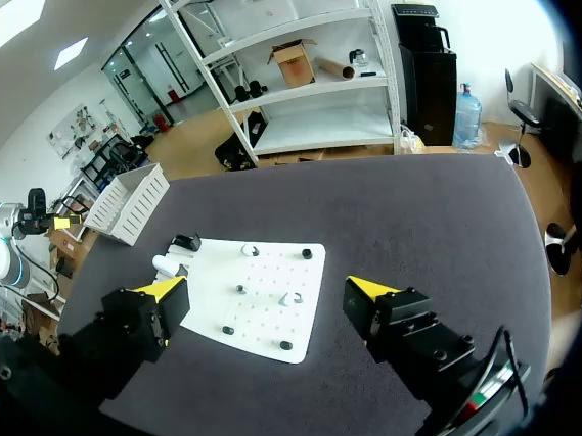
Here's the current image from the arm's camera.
How far from the spot at x=382, y=71 is the case located at x=166, y=267 in millimetres? Return JSON.
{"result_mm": 1425}
Which is further off, the spot at x=196, y=210 or the case located at x=166, y=267? Return JSON.
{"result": "spot at x=196, y=210"}
Would the spot at x=382, y=71 be farther from the viewpoint than the board located at x=266, y=324? Return JSON.
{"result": true}
Estimate depth: the spot at x=193, y=151. Give it in millimetres. Return JSON.
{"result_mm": 2491}
How long would a straight line from the board located at x=266, y=324 to the spot at x=348, y=225 be in millimetres? Return JSON.
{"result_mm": 175}
